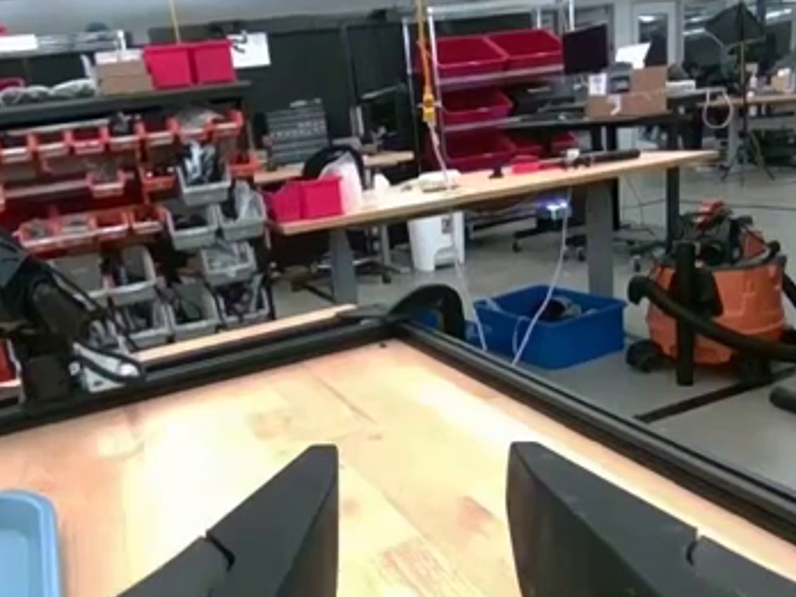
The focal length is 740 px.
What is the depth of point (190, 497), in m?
0.535
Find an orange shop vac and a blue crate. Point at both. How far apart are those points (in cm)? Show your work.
Orange shop vac: at (714, 284), depth ≈ 241.2 cm
Blue crate: at (570, 341), depth ≈ 287.7 cm
Difference across the image ≈ 38.3 cm
Depth difference = 287.7 - 241.2 = 46.5 cm
Total distance = sqrt(difference across the image^2 + depth difference^2) = sqrt(38.3^2 + 46.5^2) = 60.2 cm
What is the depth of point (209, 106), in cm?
227.3
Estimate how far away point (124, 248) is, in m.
2.248
